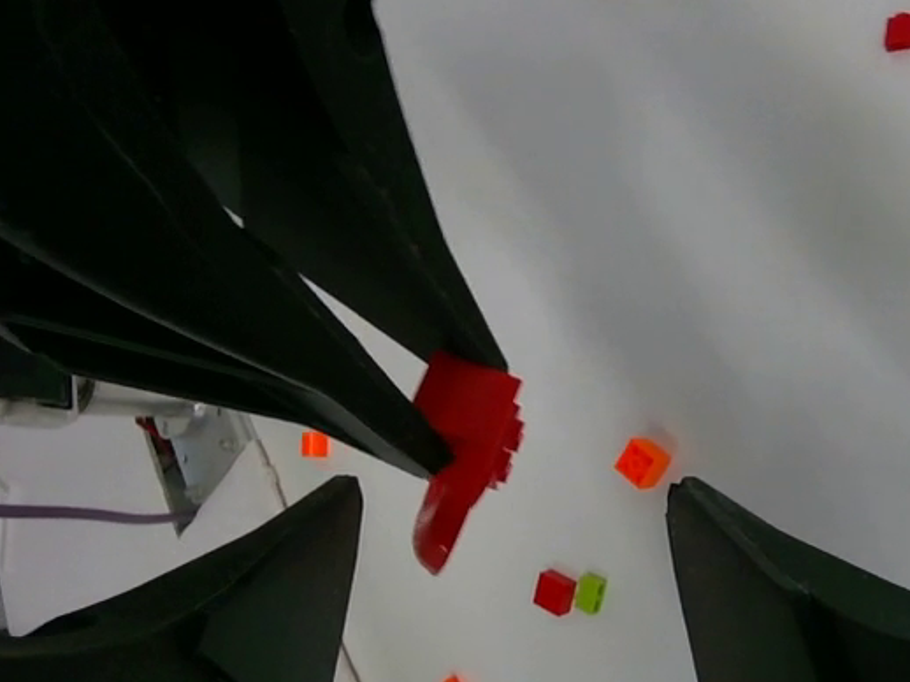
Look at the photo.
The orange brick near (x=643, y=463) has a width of 19 millimetres.
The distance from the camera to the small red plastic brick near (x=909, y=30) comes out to 246 millimetres.
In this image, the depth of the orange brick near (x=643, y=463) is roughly 293 millimetres.
